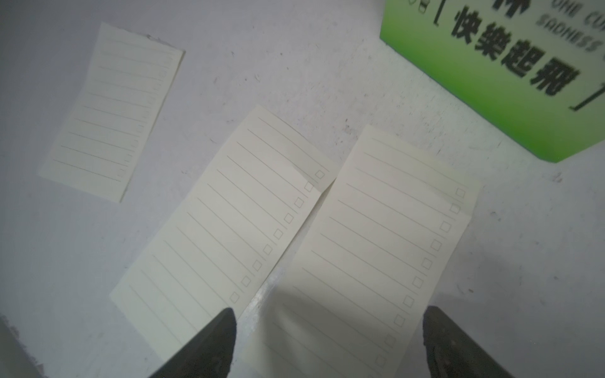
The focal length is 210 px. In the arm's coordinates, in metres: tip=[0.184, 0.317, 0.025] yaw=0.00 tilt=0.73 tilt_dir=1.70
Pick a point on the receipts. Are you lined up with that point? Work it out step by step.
Receipts: pixel (226, 226)
Where the gripper would land if lowered vertically: (323, 310)
Gap right in the image ≈ -0.057 m
Gap up in the image ≈ 0.041 m
Image right, in the arm's axes = (cos(yaw), sin(yaw)) = (cos(0.00), sin(0.00)) = (1.000, 0.000)
Image up, in the arm's axes = (-sin(yaw), cos(yaw)) = (0.000, 1.000)
Move = gap right * image right + gap up * image up = -0.057 * (1.000, 0.000) + 0.041 * (0.000, 1.000) = (-0.057, 0.041) m
Target = tip + move = (0.184, 0.317) + (-0.057, 0.041) = (0.127, 0.358) m
Distance to move = sqrt((-0.057)^2 + 0.041^2) = 0.070 m
Lined up (within 0.02 m)? 0.070 >= 0.02, so no
